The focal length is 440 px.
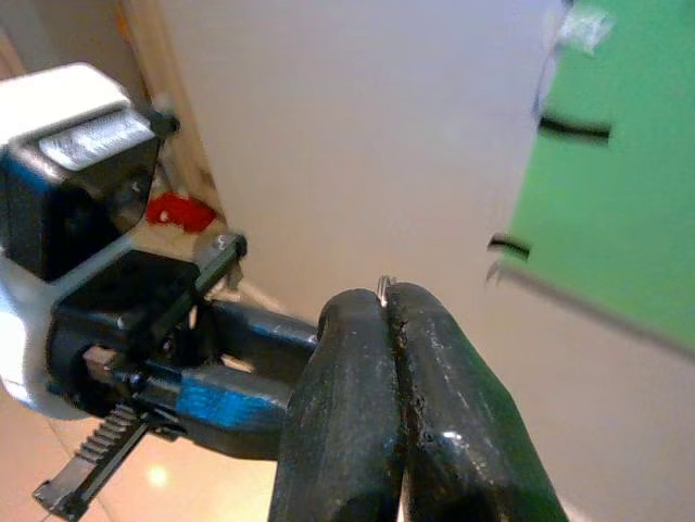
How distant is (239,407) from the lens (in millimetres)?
119

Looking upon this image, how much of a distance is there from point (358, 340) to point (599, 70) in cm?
34.5

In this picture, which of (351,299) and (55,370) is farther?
(55,370)

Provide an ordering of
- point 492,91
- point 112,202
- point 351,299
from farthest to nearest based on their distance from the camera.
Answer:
point 492,91, point 112,202, point 351,299

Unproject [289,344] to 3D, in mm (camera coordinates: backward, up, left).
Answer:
(-154, -31, 20)

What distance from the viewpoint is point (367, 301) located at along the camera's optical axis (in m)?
0.08

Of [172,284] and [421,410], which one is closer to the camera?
[421,410]

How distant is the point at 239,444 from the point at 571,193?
36.1cm

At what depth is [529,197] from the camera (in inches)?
16.27

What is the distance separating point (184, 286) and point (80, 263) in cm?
3.1

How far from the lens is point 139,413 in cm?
13.4

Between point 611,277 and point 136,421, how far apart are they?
402mm

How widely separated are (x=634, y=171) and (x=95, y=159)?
36.7 centimetres

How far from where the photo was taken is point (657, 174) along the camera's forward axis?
32.7 cm

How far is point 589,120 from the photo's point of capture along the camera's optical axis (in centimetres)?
34.3

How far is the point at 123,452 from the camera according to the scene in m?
0.13

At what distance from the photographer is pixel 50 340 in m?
0.13

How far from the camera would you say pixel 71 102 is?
0.12 metres

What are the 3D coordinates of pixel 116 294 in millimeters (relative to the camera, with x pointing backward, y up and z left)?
(-134, -12, 70)

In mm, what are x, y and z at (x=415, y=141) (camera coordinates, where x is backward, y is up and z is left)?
(-483, 123, -75)

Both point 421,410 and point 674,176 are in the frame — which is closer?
point 421,410

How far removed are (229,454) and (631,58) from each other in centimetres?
35.0

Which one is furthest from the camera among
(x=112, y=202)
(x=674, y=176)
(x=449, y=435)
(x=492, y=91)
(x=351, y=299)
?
(x=492, y=91)
